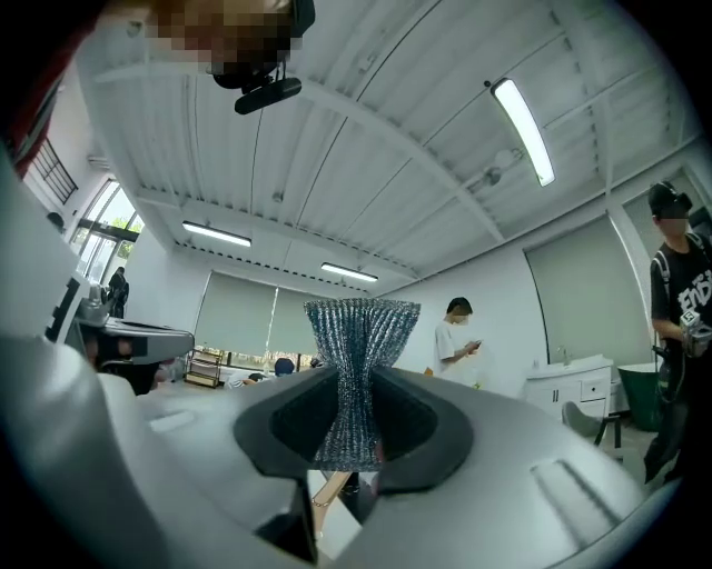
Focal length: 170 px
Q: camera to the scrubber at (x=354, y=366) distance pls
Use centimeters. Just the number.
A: 10
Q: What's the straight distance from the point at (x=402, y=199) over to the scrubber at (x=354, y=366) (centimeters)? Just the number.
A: 218
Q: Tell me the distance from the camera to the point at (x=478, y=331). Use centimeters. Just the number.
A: 234
